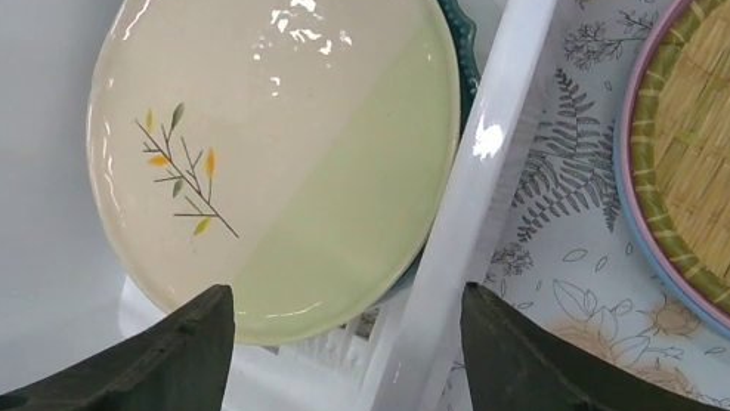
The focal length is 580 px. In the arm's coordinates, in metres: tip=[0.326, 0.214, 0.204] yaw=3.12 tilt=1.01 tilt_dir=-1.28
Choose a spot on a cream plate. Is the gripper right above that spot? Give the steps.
Cream plate: at (274, 102)
Going straight down, the gripper lands at: (454, 285)
Offset right in the picture ≈ -0.085 m
Offset up in the picture ≈ 0.084 m
Picture right, in the arm's axes = (cos(yaw), sin(yaw)) = (cos(3.12), sin(3.12)) = (-1.000, 0.022)
Picture up, in the arm's axes = (-sin(yaw), cos(yaw)) = (-0.022, -1.000)
Move = offset right × picture right + offset up × picture up = -0.085 × (-1.000, 0.022) + 0.084 × (-0.022, -1.000) = (0.083, -0.086) m
Target = tip + move = (0.326, 0.214) + (0.083, -0.086) = (0.409, 0.128) m
Length of the move = √(0.083² + (-0.086)²) = 0.120 m
Lined up (within 0.02 m)? 0.120 ≥ 0.02, so no
